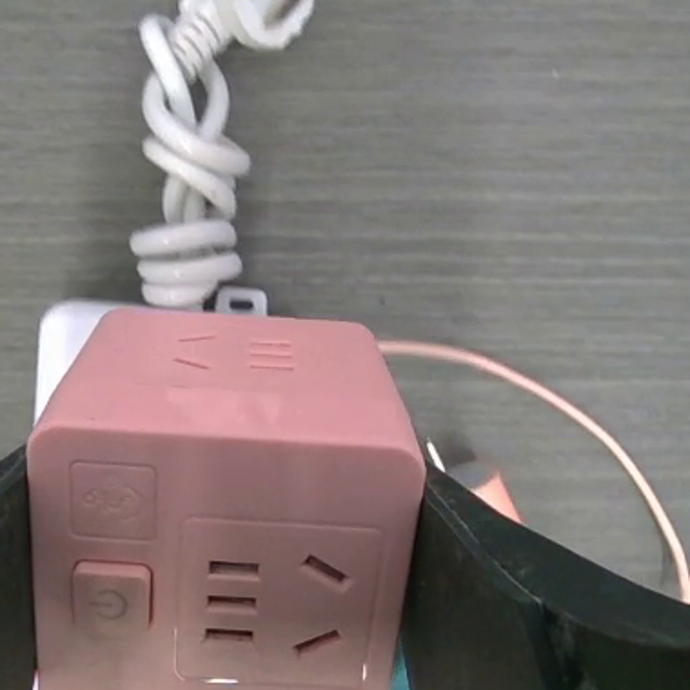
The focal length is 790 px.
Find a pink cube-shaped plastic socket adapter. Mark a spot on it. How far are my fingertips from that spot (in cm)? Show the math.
Where the fingertips would meet: pixel (224, 464), depth ≈ 14.9 cm
Pink cube-shaped plastic socket adapter: pixel (227, 458), depth ≈ 11.1 cm
Ahead = object depth − fingertip depth = 11.1 − 14.9 = -3.8 cm
Right of the fingertips ≈ 0.1 cm
Down from the fingertips ≈ -0.5 cm
Straight-line distance = √(ahead² + right² + down²) = √((-3.8)² + 0.1² + (-0.5)²) = 3.8 cm
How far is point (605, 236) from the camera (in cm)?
24.9
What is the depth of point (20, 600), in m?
0.117
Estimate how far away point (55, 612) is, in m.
0.119
